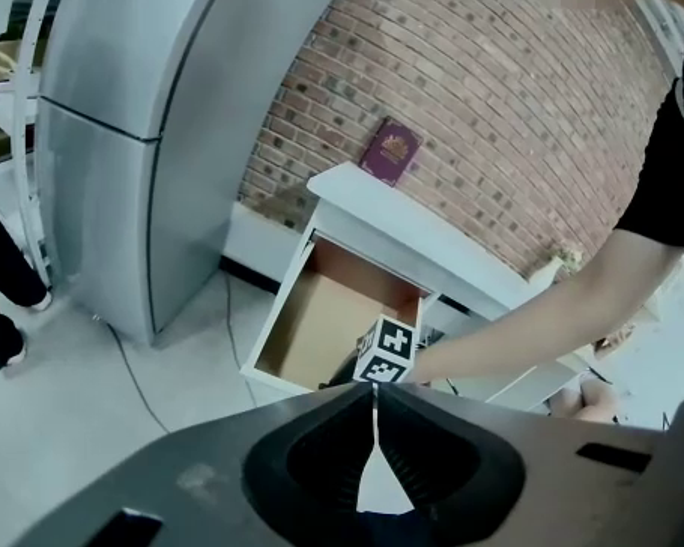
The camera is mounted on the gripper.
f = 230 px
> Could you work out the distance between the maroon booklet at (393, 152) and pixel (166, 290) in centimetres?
91.6
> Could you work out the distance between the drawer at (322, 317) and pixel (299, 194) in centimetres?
62.0
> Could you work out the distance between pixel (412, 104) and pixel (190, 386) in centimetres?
126.2
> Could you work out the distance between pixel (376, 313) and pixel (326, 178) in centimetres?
34.1
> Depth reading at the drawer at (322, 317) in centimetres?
50.8
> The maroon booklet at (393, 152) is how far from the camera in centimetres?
76.5
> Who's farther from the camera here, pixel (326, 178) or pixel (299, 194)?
pixel (299, 194)
